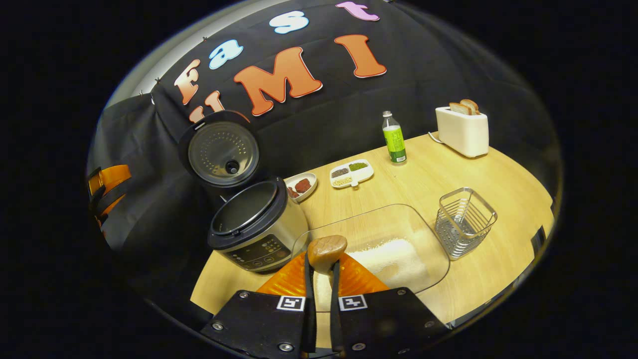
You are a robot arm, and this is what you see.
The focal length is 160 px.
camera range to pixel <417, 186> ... 15.3 in
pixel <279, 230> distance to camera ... 10.9 in
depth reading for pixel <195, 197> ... 32.6 in
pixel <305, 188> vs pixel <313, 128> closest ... pixel <305, 188>
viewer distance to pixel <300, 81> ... 23.5 in
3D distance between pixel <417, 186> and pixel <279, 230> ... 14.8 in
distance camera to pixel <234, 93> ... 24.1 in
